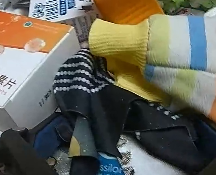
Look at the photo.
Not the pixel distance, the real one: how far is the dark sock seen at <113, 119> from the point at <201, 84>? It's about 53 mm.
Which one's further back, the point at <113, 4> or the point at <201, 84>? Probably the point at <113, 4>.
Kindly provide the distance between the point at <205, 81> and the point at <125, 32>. They're about 54 mm apart.
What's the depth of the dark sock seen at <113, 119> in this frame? The camera is 137 mm from the dark sock seen at <113, 119>.
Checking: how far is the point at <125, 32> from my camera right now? Depth: 139 mm.
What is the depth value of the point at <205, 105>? The camera is 128 mm from the point at <205, 105>.
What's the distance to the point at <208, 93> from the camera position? I'd estimate 126 mm.
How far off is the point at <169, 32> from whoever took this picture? Looks like 132 mm.
